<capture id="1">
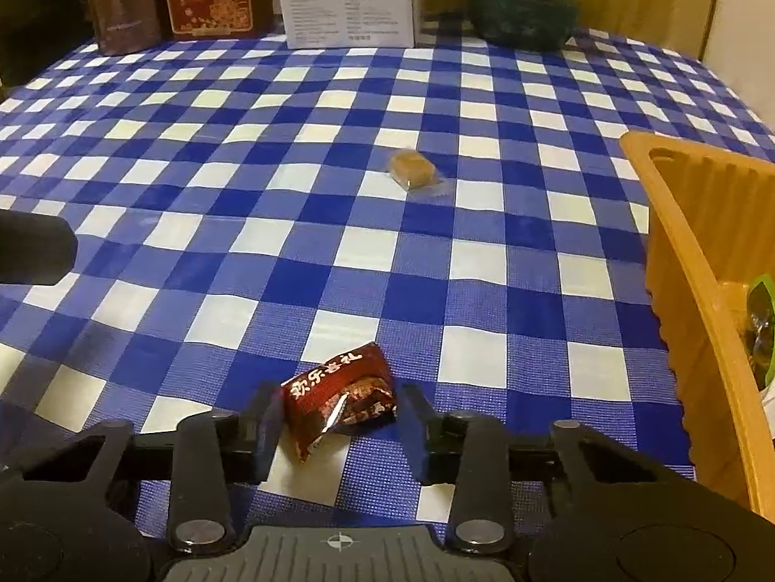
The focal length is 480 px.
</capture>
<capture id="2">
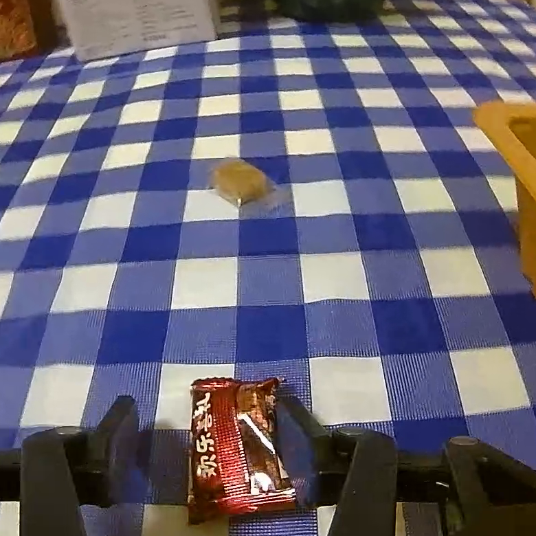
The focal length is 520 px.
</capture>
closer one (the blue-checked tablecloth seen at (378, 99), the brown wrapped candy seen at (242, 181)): the brown wrapped candy
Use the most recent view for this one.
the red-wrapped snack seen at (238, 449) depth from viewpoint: 5.3 inches
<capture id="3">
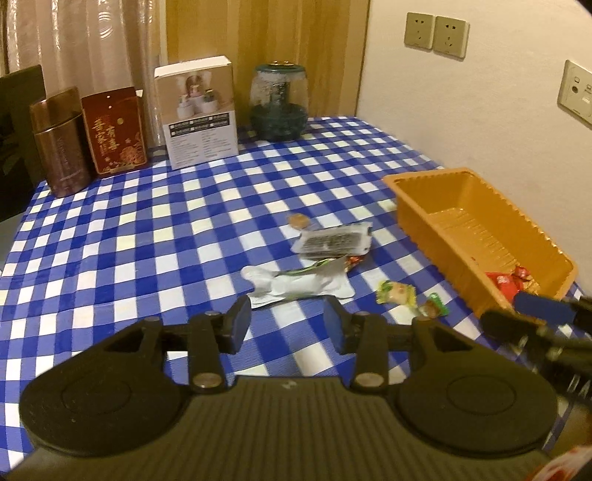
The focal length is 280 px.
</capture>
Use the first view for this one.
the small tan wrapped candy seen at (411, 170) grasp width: 1.2 inches
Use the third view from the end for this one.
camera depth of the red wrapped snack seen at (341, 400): 5.6 inches
